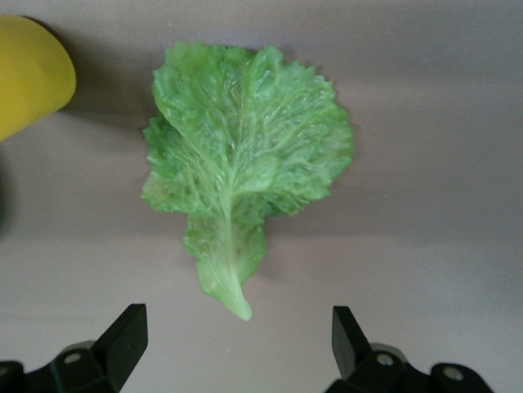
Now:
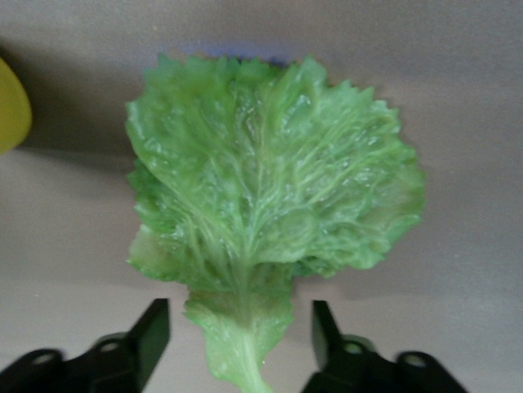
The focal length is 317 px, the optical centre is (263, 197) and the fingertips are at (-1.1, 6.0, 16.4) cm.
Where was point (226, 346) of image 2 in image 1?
[215, 267]
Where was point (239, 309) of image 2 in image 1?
[224, 234]
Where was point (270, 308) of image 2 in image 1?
[248, 239]
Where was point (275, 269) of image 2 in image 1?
[252, 206]
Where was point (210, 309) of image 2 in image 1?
[202, 236]
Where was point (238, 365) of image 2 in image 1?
[224, 281]
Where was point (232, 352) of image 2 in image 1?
[219, 270]
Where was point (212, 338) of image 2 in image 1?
[204, 262]
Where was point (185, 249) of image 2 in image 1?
[184, 189]
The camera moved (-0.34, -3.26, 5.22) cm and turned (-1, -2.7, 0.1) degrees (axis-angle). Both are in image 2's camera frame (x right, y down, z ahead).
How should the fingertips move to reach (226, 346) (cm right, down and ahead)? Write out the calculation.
Same point in image 1: (215, 267)
Lens distortion: small
With the camera's turn undone = (215, 267) rotated by (1, 2.7, -0.1) degrees = (230, 261)
Shift in y = 261 - 346 = -85 px
Pixels from centre = 261 - 197 = 64 px
Depth = (focal length * move down - pixels from centre * move ahead) / shift = (317 * (-3.26) - 64 * 5.22) / (-85) = (-1033.42 - 334.08) / (-85) = -1367.5 / (-85) = 16.1 cm
Right of the camera = (x - centre x) * depth / focal length = (226 - 263) * 16.1 / 317 = -1.9 cm
Down from the camera = (y - centre y) * depth / focal length = (346 - 197) * 16.1 / 317 = 7.6 cm
From the fingertips = (right, down, depth) - fingertips = (-1.9, 7.6, 16.1) - (-1.1, 6.0, 16.4) = (-0.8, 1.6, -0.3) cm
Would closing now pinch that exact spot? maybe
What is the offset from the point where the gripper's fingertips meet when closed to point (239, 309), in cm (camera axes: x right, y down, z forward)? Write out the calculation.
Same point in image 1: (224, 234)
Lens distortion: small
With the camera's turn undone = (224, 234) rotated by (1, 2.7, -0.1) degrees = (239, 228)
Shift in y = 228 - 309 = -81 px
Pixels from centre = 228 - 197 = 31 px
Depth = (focal length * move down - pixels from centre * move ahead) / shift = (317 * (-3.26) - 31 * 5.22) / (-81) = (-1033.42 - 161.82) / (-81) = -1195.24 / (-81) = 14.8 cm
Right of the camera = (x - centre x) * depth / focal length = (239 - 263) * 14.8 / 317 = -1.1 cm
Down from the camera = (y - centre y) * depth / focal length = (309 - 197) * 14.8 / 317 = 5.2 cm
From the fingertips = (right, down, depth) - fingertips = (-1.1, 5.2, 14.8) - (-1.1, 6.0, 16.4) = (0.0, -0.8, -1.6) cm
Would closing now pinch that exact spot? yes
